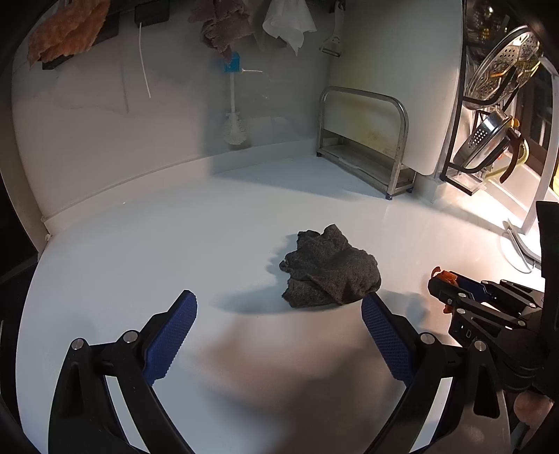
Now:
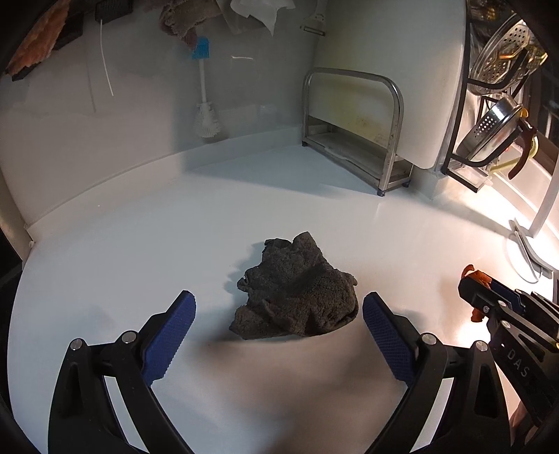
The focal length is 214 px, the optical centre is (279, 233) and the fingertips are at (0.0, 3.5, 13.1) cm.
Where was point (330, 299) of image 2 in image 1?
[361, 270]
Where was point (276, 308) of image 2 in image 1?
[320, 277]
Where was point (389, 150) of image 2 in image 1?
[396, 160]
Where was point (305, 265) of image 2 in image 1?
[335, 249]
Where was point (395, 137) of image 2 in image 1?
[401, 149]
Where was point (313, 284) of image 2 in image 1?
[347, 260]
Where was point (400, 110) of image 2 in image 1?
[405, 126]
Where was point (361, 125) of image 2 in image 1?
[372, 138]
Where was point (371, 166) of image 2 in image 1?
[379, 174]
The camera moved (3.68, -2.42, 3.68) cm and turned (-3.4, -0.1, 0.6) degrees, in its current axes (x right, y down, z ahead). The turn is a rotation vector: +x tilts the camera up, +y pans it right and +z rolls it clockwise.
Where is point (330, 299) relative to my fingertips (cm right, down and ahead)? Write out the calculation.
Match in image 1: (361, 270)
Lens distortion: small
With the camera's turn undone = (361, 270) rotated by (3.4, 0.1, -0.6) degrees = (361, 256)
Disparity in y = 256 − 299 = -43 px
Pixels from centre = 256 − 233 = 23 px
Depth = (focal length × move down − pixels from centre × move ahead) ÷ disparity = (214 × (-2.42) − 23 × 3.68) ÷ (-43) = (-517.88 − 84.64) ÷ (-43) = -602.52 ÷ (-43) = 14.0 cm
Right of the camera ≈ 3.5 cm
Down from the camera ≈ 4.5 cm
From the fingertips = (right, down, depth) − fingertips = (3.5, 4.5, 14.0) − (0.0, 3.5, 13.1) = (3.5, 1.0, 0.9) cm
Between the fingers? maybe
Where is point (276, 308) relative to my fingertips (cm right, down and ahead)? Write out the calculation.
Match in image 1: (320, 277)
Lens distortion: small
With the camera's turn undone = (320, 277) rotated by (3.4, 0.1, -0.6) degrees = (320, 263)
Disparity in y = 263 − 308 = -45 px
Pixels from centre = 263 − 233 = 30 px
Depth = (focal length × move down − pixels from centre × move ahead) ÷ disparity = (214 × (-2.42) − 30 × 3.68) ÷ (-45) = (-517.88 − 110.4) ÷ (-45) = -628.28 ÷ (-45) = 14.0 cm
Right of the camera ≈ -0.2 cm
Down from the camera ≈ 5.1 cm
From the fingertips = (right, down, depth) − fingertips = (-0.2, 5.1, 14.0) − (0.0, 3.5, 13.1) = (-0.2, 1.6, 0.9) cm
Between the fingers? maybe
